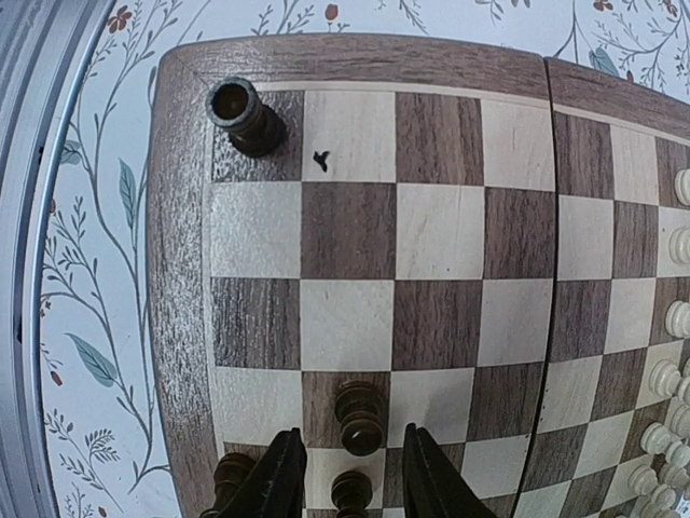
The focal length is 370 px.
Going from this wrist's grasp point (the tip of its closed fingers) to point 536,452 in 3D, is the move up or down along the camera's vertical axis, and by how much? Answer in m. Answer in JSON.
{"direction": "down", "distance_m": 0.027}

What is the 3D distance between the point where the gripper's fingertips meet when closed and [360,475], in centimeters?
3.8

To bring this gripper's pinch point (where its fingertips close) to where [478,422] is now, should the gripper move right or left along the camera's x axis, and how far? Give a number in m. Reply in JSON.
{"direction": "right", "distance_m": 0.046}

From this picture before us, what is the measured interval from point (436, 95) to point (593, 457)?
0.543 ft

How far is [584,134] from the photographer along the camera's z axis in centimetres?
11.3

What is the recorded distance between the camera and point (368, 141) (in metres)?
0.112

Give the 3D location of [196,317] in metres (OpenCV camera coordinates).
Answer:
(-0.050, 0.020, 0.115)

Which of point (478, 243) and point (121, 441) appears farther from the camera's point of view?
point (121, 441)

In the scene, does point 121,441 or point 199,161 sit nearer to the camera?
point 199,161

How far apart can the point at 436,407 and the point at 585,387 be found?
0.065 metres

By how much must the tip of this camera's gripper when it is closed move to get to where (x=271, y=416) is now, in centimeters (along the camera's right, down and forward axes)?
(-2.8, 0.3, 2.4)

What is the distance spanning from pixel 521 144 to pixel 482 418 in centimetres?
9.8

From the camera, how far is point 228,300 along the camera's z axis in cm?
11.5

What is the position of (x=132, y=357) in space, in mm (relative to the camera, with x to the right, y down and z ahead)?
(-95, 45, 140)

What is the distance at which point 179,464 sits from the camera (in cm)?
11.9

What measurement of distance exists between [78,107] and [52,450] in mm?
186

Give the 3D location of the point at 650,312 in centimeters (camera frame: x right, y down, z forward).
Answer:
(13.1, 2.4, 11.9)

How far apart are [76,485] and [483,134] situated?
0.880ft

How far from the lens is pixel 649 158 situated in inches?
4.53

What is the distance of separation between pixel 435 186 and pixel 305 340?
6.4cm

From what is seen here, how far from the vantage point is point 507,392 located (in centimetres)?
11.9

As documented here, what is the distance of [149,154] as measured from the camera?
0.367 ft

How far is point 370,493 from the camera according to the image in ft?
0.379

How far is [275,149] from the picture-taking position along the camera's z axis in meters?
0.112
